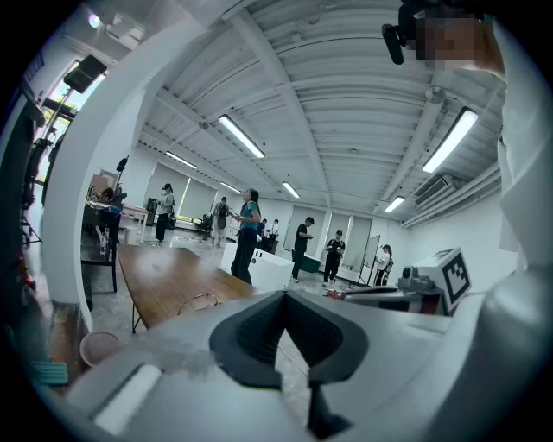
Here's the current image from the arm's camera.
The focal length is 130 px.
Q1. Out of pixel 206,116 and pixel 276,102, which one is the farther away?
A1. Looks like pixel 206,116.

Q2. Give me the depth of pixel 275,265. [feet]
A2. Maybe 7.4 ft.

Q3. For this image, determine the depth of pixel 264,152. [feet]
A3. Roughly 9.5 ft from the viewpoint.

